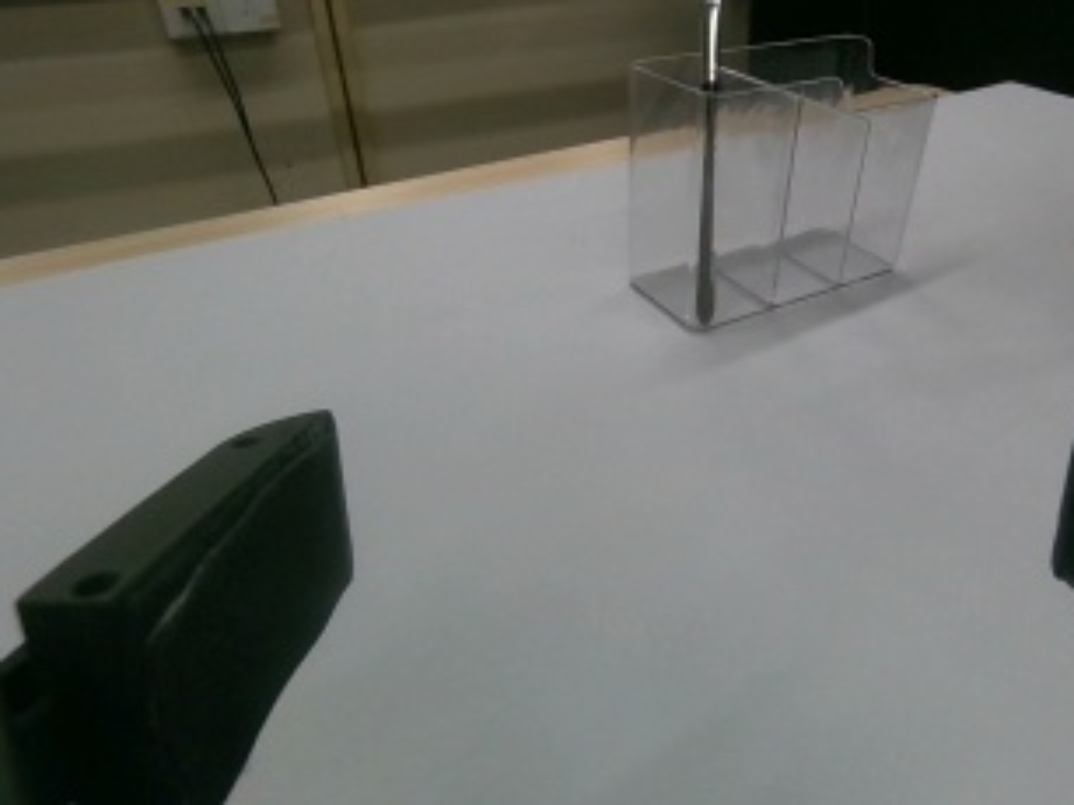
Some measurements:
How wide is the holder near 778,155, so I know how far to open the claw, in cm? No need to be exact. Reply in plain English.
Answer:
13 centimetres wide.
